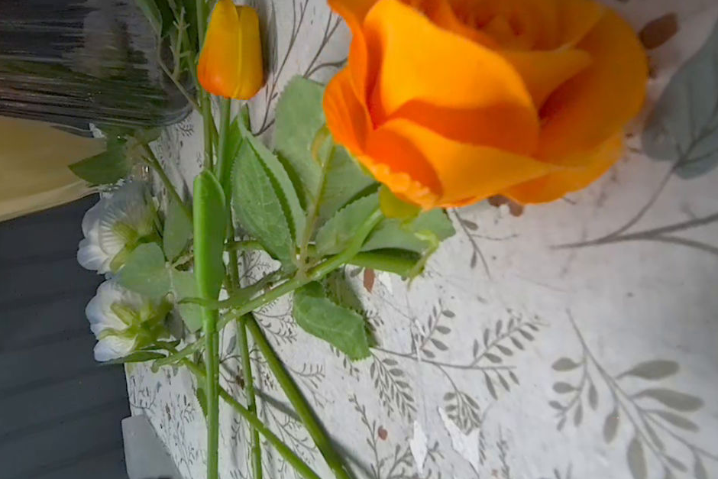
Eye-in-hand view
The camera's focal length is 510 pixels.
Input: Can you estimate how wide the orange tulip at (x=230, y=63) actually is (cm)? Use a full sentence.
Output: For the orange tulip at (x=230, y=63), the width is 2.8 centimeters.
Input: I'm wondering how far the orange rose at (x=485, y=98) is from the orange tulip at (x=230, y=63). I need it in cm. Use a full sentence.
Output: distance from the orange tulip at (x=230, y=63) to the orange rose at (x=485, y=98) is roughly 17.9 centimeters
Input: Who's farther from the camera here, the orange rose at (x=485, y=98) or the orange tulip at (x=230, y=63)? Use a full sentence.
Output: Out of the orange rose at (x=485, y=98) and the orange tulip at (x=230, y=63), the one further from the camera is the orange tulip.
